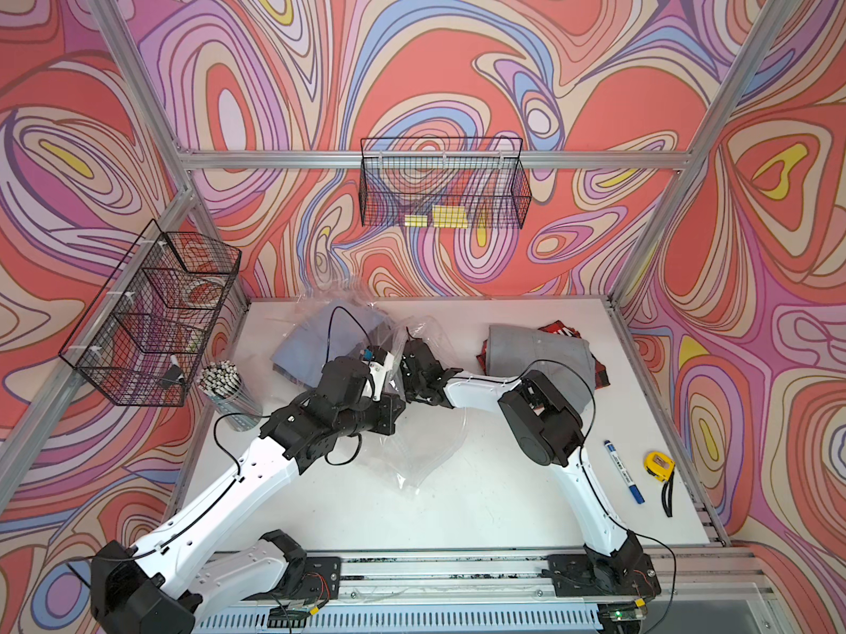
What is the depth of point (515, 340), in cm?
104.6
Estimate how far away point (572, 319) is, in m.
1.223
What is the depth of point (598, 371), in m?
1.020
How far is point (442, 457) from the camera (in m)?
0.828
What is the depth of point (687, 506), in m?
0.835
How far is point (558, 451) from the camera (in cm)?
60.0
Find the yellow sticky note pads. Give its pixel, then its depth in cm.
(442, 218), 84.7 cm
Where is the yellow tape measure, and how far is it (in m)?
(657, 464), 0.869 m
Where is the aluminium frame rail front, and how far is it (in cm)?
(705, 576), 76.9 cm
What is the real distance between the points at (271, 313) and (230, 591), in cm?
86.2
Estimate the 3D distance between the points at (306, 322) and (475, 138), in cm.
61.4
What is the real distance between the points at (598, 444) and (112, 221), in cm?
111.6
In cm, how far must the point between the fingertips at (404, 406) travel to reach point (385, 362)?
11.5
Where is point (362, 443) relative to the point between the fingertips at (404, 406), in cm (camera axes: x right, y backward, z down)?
-6.9, 9.0, 4.5
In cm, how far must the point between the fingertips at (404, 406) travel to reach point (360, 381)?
20.0
